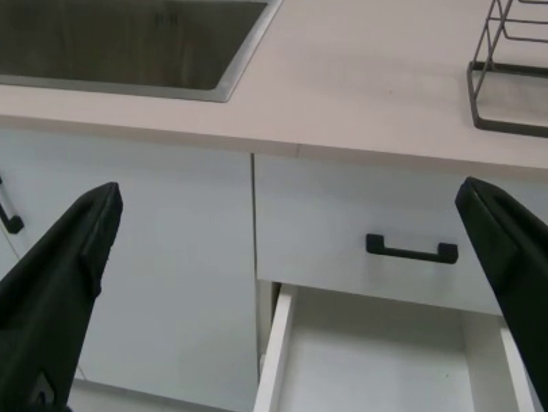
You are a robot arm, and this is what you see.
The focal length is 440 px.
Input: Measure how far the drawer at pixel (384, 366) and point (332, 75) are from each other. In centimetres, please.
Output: around 44.9cm
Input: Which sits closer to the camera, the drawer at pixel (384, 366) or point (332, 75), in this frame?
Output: point (332, 75)
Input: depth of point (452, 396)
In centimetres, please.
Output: around 66.6cm
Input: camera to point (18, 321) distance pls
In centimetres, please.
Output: around 7.8cm
